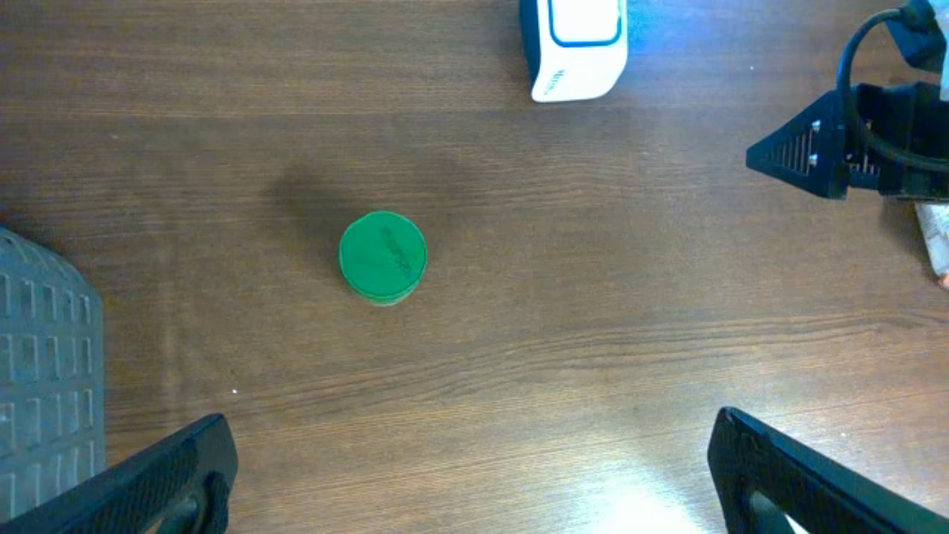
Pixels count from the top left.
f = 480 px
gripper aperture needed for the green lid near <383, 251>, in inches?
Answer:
2.5 in.
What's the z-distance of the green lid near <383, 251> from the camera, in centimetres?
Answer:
36.2 cm.
